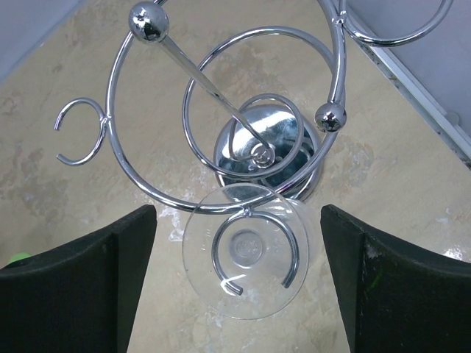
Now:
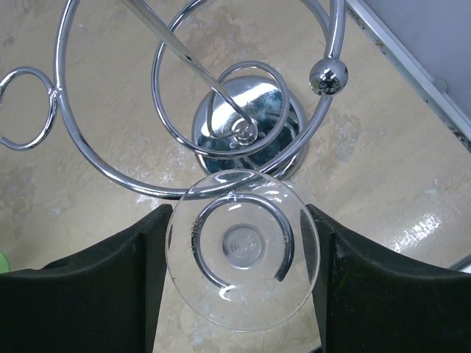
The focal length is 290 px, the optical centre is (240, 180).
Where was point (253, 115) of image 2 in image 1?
[271, 141]
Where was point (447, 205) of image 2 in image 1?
[458, 234]
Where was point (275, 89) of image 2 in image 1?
[292, 117]
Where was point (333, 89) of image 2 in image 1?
[334, 127]
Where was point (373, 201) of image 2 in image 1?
[384, 227]
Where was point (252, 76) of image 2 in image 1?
[272, 105]
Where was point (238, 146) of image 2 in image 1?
[256, 169]
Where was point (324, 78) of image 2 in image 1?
[326, 119]
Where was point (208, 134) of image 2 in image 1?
[229, 157]
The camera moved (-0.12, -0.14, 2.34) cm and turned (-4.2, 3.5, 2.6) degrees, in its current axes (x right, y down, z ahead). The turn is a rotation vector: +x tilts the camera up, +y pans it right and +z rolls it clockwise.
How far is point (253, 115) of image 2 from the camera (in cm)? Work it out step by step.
Match in image 1: (271, 141)
Lens distortion: small
With the camera's turn undone = (271, 141) rotated by (4.2, -3.5, -2.6) degrees = (251, 118)
Shift in y = 118 − 115 = 3 px, too small to triangulate
Estimated depth ≈ 34.7 cm
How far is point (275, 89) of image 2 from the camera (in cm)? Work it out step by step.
Match in image 1: (292, 117)
Lens distortion: small
With the camera's turn undone = (292, 117) rotated by (4.2, -3.5, -2.6) degrees = (271, 93)
Shift in x = 271 − 275 = -4 px, too small to triangulate
Estimated depth ≈ 34.4 cm
